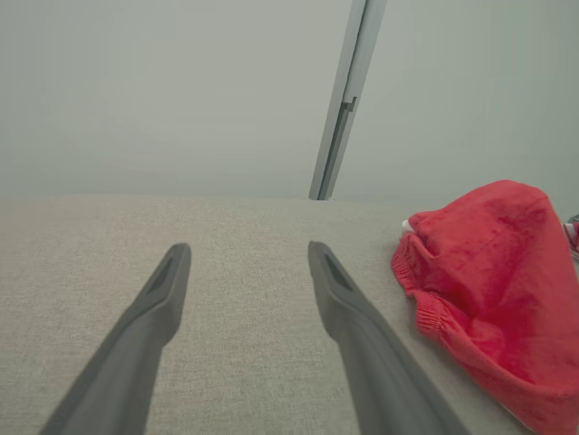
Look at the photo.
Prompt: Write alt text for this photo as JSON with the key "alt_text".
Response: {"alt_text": "Two grey gripper fingers above a plain beige surface, with a crumpled red cloth item on the right and a pale wall behind."}

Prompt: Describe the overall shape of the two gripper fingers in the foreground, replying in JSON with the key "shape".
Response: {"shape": "long and tapered, with rounded tips"}

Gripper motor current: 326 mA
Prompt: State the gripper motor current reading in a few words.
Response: 326 mA

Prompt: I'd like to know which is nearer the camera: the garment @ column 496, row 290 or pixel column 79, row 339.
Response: pixel column 79, row 339

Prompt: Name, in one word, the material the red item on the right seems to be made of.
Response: Fabric

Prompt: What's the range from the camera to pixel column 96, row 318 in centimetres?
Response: 20.3

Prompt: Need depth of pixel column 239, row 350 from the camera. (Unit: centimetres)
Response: 20.6

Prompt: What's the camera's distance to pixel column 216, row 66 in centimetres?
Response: 59.4

